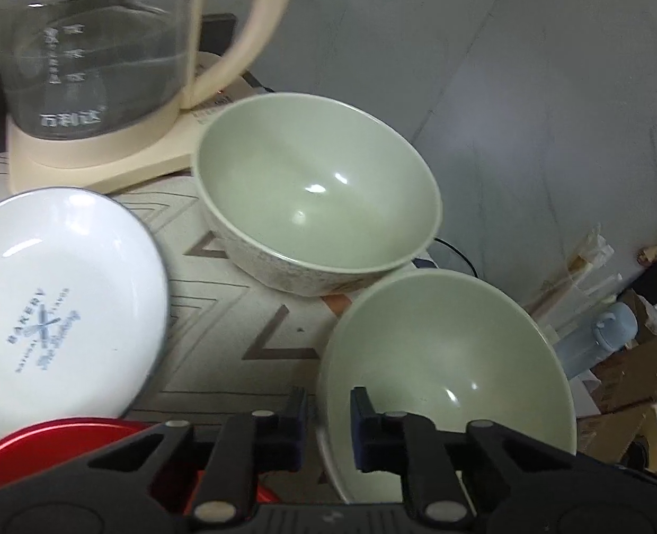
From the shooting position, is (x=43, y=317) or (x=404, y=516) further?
(x=43, y=317)

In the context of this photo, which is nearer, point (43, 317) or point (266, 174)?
point (43, 317)

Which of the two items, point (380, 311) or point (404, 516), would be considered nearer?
point (404, 516)

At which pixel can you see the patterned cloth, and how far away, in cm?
(240, 310), 23.9 cm

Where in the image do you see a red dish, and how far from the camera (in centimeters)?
(44, 442), 10.6 centimeters

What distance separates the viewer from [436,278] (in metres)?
0.205

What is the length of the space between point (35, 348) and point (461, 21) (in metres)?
0.820

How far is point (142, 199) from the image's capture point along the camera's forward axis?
0.855ft

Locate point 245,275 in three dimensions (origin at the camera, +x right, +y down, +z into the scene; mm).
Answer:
(-55, 5, 255)

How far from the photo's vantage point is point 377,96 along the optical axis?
2.340 feet

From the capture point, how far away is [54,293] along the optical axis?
0.202 metres

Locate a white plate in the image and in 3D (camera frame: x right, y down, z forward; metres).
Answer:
[44,310], at (-0.174, 0.022, 0.195)

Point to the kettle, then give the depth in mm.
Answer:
(97, 55), 173 mm

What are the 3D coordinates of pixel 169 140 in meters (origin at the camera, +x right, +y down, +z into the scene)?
(-0.119, -0.097, 0.271)

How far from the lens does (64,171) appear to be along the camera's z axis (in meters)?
0.226

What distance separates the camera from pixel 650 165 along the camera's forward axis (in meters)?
0.516

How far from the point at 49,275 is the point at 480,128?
0.836 metres

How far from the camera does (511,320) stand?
209mm

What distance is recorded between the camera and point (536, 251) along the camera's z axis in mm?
786

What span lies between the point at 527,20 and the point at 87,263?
0.818m

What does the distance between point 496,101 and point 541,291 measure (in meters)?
0.421
